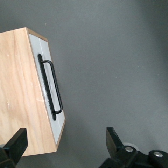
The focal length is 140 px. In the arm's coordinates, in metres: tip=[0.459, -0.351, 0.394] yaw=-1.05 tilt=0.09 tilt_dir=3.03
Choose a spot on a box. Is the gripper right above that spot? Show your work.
Box: pixel (1, 94)
Spot straight below the gripper: (78, 84)
Error right in the picture ≈ -0.202 m
Error up in the picture ≈ 0.008 m, ignoring height (the point only appears below the landing spot because of the viewpoint)
Picture right, in the arm's axes = (cos(yaw), sin(yaw)) = (cos(-1.05), sin(-1.05)) = (0.498, -0.867)
Picture up, in the arm's axes = (-sin(yaw), cos(yaw)) = (0.867, 0.498)
Move = error right × picture right + error up × picture up = -0.202 × (0.498, -0.867) + 0.008 × (0.867, 0.498) = (-0.094, 0.179) m
Target = tip + move = (0.459, -0.351) + (-0.094, 0.179) = (0.365, -0.172) m
Distance to move = √((-0.094)² + 0.179²) = 0.202 m
Lined up (within 0.02 m)? 0.202 ≥ 0.02, so no
